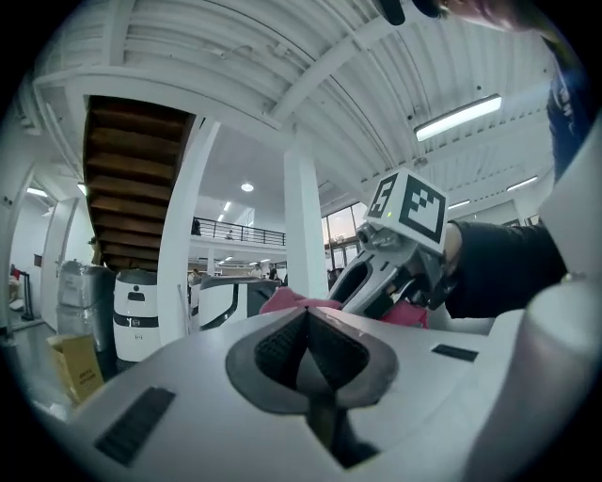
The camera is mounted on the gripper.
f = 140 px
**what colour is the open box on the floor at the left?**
yellowish brown

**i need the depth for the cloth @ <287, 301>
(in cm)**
13.3 centimeters

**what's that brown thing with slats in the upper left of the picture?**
it's the underside of a staircase.

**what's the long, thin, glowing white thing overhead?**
a ceiling light

